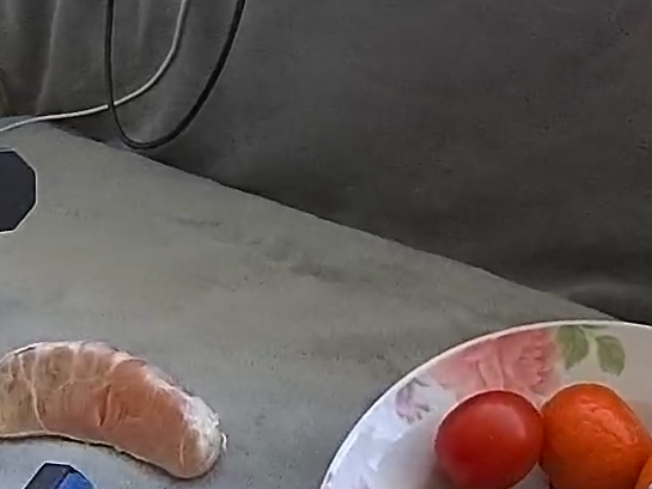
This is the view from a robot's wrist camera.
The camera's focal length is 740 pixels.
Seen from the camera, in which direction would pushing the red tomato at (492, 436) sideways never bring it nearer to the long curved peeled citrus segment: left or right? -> Right.
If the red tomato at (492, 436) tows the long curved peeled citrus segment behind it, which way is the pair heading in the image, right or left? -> Right.
